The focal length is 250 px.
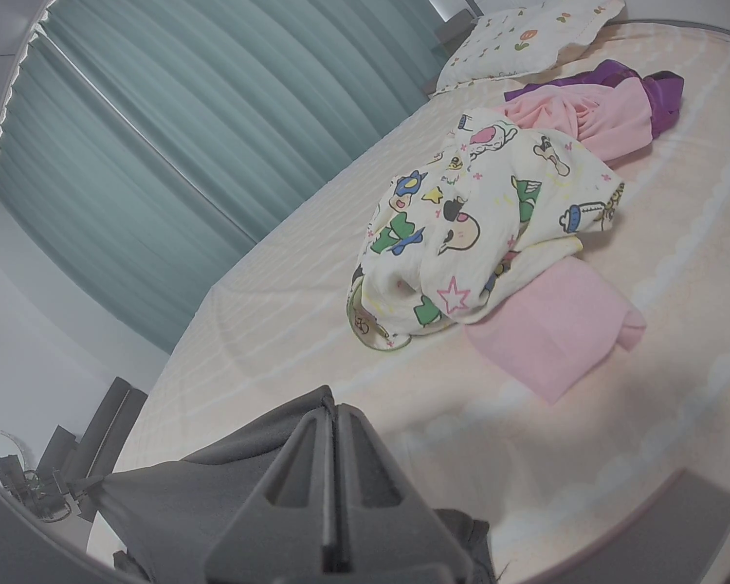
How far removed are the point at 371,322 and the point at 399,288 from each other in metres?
0.052

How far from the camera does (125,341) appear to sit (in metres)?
1.698

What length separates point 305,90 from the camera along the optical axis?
1.074 meters

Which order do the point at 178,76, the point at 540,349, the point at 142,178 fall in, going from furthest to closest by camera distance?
the point at 142,178 → the point at 178,76 → the point at 540,349

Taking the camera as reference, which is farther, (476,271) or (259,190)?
(259,190)

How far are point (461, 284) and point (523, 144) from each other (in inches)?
5.50

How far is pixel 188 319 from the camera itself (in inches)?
72.30

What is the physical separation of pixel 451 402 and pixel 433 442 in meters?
0.031

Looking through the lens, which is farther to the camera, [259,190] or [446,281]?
[259,190]

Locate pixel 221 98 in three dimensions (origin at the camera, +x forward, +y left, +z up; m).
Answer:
(0.999, 0.743, 1.051)

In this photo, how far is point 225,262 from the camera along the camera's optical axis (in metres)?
1.569

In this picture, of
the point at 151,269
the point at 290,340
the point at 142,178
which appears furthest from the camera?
the point at 151,269

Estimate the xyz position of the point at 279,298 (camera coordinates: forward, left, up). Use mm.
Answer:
(527, 186, -15)

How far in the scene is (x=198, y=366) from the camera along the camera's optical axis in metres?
0.583

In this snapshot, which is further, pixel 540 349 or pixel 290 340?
pixel 290 340

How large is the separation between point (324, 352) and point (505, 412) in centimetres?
21.2

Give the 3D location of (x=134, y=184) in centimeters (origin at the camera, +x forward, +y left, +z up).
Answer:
(112.3, 146.5, 68.9)

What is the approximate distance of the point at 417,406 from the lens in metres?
0.190

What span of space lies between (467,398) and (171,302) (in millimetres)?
2259

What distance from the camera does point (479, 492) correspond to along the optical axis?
125 mm

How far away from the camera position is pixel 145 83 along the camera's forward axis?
0.800 metres

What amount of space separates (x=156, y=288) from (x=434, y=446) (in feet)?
7.320

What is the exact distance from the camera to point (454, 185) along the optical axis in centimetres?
20.7
